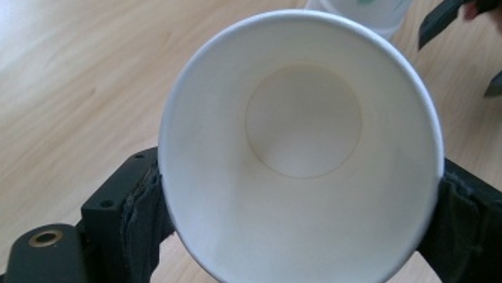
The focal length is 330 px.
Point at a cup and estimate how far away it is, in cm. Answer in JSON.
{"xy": [301, 155], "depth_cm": 12.5}
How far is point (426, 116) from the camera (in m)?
0.081
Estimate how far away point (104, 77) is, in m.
0.286
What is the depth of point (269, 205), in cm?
11.2
